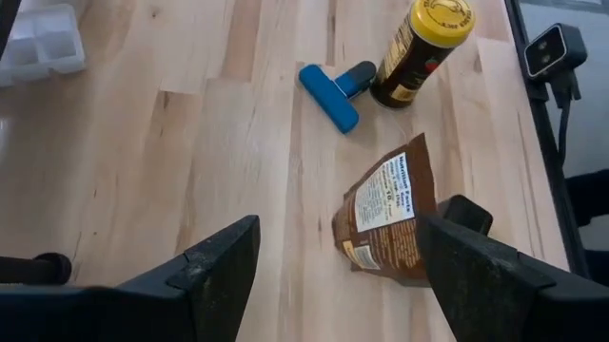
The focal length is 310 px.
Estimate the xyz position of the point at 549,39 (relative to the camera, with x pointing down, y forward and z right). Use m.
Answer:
(-0.147, 0.334, 0.266)

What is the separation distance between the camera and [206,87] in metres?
0.303

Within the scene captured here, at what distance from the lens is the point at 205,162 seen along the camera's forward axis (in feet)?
0.911

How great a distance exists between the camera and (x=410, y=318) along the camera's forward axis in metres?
0.257

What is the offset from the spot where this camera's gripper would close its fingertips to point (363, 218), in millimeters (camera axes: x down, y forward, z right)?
(14, 113, 31)

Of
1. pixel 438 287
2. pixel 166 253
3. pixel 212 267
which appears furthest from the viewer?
pixel 166 253

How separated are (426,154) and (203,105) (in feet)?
0.705

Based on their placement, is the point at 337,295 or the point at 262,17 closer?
the point at 337,295

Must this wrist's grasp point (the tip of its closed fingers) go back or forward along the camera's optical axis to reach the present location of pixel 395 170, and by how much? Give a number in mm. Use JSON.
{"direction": "forward", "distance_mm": 84}

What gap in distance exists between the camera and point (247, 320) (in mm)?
240

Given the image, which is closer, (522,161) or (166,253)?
(166,253)

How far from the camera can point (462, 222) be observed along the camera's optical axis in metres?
0.203

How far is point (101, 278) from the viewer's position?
23.5 centimetres

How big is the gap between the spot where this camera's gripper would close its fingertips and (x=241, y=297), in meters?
0.040

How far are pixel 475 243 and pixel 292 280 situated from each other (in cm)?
19.8

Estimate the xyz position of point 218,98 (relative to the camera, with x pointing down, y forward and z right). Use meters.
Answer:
(-0.074, 0.302, -0.086)

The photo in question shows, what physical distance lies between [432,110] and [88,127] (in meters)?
0.337

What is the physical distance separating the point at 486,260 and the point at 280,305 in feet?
0.679

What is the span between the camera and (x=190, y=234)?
10.06 inches

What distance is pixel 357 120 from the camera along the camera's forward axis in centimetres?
29.2

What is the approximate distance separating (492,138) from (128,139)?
36.5 centimetres

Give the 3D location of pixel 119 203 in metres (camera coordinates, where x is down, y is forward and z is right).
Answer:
(0.025, 0.256, -0.156)

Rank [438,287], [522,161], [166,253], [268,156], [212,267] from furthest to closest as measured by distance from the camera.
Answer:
[522,161], [268,156], [166,253], [438,287], [212,267]

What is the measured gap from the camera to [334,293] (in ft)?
0.839

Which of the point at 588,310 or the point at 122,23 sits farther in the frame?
the point at 122,23

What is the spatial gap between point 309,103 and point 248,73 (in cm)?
7.0

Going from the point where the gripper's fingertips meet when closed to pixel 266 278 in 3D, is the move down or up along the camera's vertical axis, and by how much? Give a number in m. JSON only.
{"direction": "down", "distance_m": 0.067}
